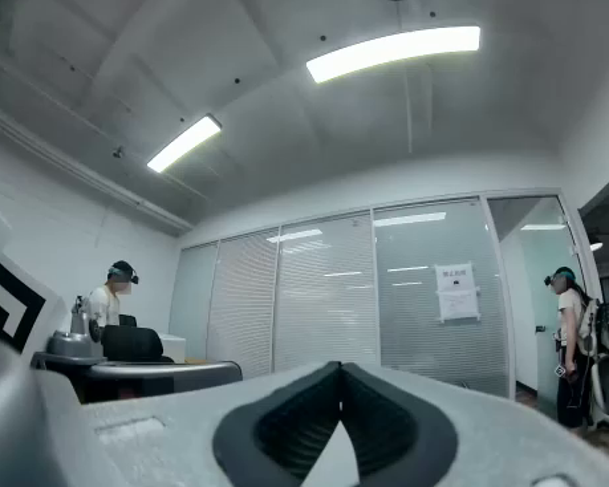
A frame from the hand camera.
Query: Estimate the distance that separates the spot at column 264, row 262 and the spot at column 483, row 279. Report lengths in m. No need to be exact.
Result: 2.3 m
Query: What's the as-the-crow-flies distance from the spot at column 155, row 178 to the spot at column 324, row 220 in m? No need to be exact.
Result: 3.5 m
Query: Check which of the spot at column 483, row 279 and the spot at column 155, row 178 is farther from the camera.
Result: the spot at column 155, row 178
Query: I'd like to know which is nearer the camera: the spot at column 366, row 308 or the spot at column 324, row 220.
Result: the spot at column 366, row 308
